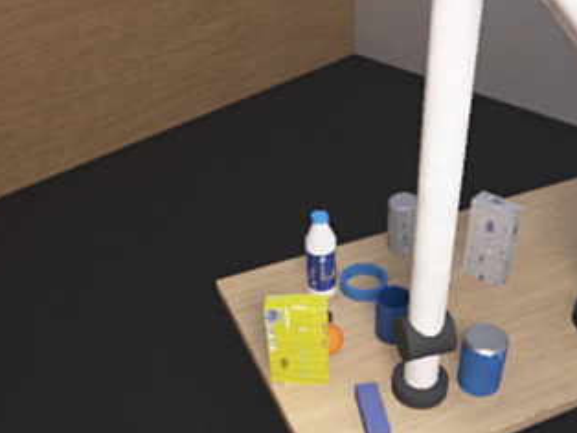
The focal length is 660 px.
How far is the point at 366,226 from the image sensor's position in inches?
115.71

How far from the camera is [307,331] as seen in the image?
3.430 ft

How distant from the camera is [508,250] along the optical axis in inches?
49.52

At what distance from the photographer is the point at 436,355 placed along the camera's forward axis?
100.3 cm

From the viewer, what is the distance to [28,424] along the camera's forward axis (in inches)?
82.80

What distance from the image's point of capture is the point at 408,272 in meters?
1.362

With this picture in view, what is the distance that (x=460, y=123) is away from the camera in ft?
2.623

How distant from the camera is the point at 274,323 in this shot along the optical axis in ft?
3.415

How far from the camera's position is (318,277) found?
1285 mm
